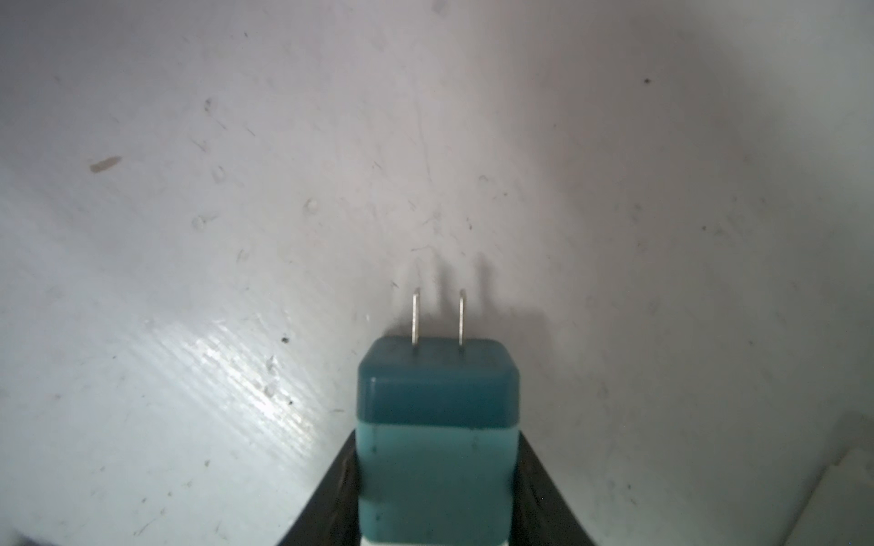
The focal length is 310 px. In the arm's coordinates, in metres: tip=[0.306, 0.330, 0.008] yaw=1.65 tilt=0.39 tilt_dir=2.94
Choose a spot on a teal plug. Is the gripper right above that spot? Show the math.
Teal plug: pixel (447, 482)
Where the gripper would land: (432, 443)
Gap right in the image ≈ 0.001 m
Gap up in the image ≈ 0.005 m, after correcting for the viewing angle (in raw pixels, the point is below the landing spot)
Image right, in the arm's axes = (cos(yaw), sin(yaw)) = (cos(1.65), sin(1.65)) = (-0.079, 0.997)
Image up, in the arm's axes = (-sin(yaw), cos(yaw)) = (-0.997, -0.079)
Move = gap right · image right + gap up · image up = 0.001 · (-0.079, 0.997) + 0.005 · (-0.997, -0.079) = (-0.005, 0.001) m
Goal = tip + move = (0.306, 0.330) + (-0.005, 0.001) = (0.301, 0.331) m
Length of the move = √((-0.005)² + 0.001²) = 0.005 m
Lined up (within 0.02 m)? 0.005 < 0.02, so yes
